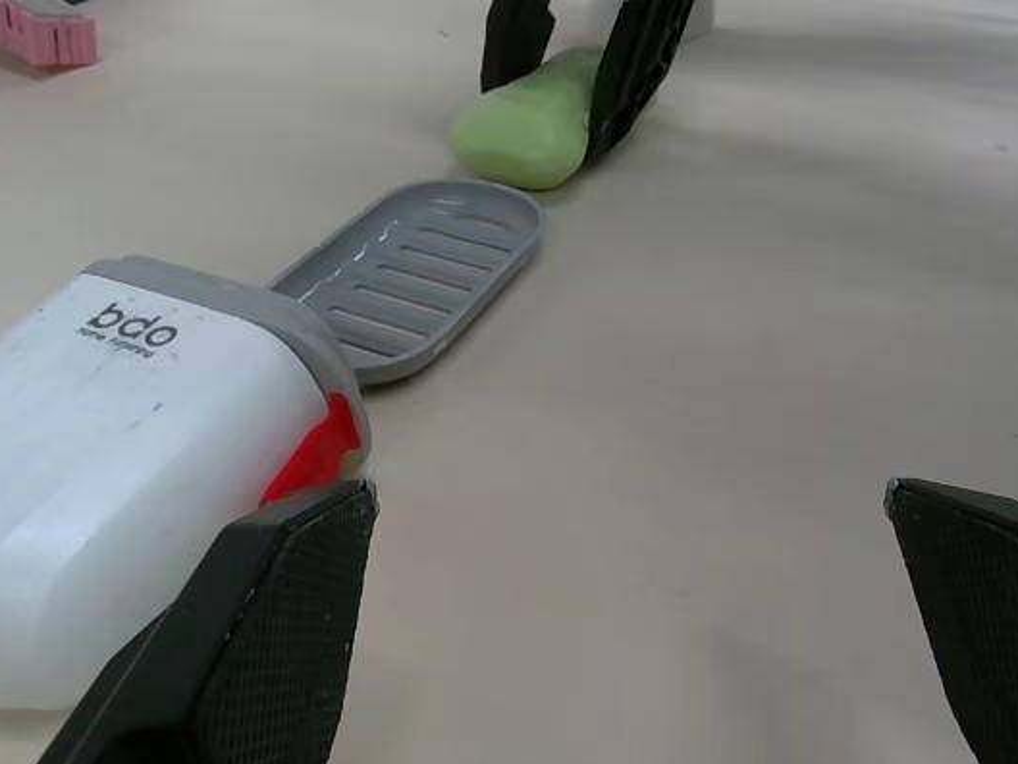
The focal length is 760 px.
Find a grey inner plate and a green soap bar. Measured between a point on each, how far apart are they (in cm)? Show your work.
Grey inner plate: pixel (409, 271), depth ≈ 22.3 cm
Green soap bar: pixel (521, 136), depth ≈ 25.5 cm
Gap across the image ≈ 6.2 cm
Depth gap = 25.5 - 22.3 = 3.2 cm
Distance = sqrt(gap across the image^2 + depth gap^2) = sqrt(6.2^2 + 3.2^2) = 7.0 cm
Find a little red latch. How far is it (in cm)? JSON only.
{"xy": [317, 462], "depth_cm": 14.7}
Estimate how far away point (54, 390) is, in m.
0.13
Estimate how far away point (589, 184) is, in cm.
26.7
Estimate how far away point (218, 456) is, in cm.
13.0
